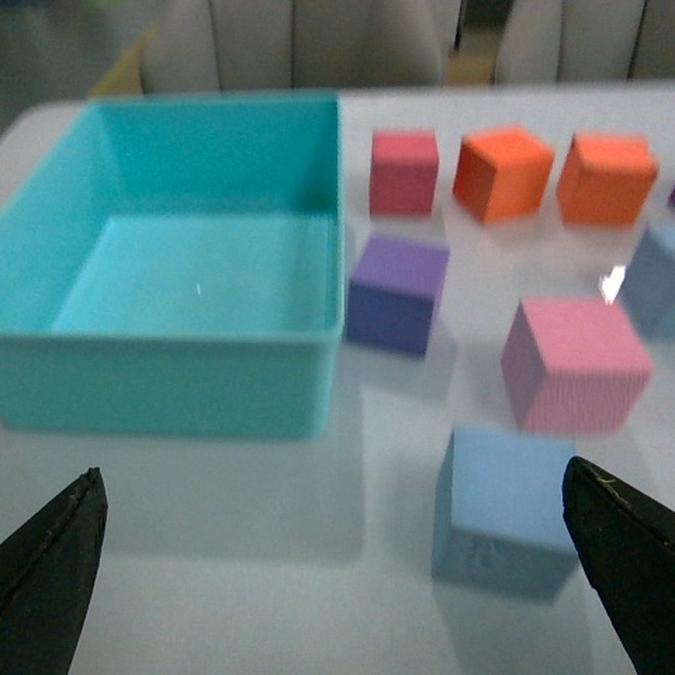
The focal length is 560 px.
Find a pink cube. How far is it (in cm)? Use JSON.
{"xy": [575, 364], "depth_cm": 31.1}
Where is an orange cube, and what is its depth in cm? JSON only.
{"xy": [504, 165], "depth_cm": 47.7}
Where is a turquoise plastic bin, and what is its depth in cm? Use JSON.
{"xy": [151, 288], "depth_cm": 48.1}
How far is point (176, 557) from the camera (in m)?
0.314
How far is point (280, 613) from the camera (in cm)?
28.8
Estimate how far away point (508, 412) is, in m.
0.369
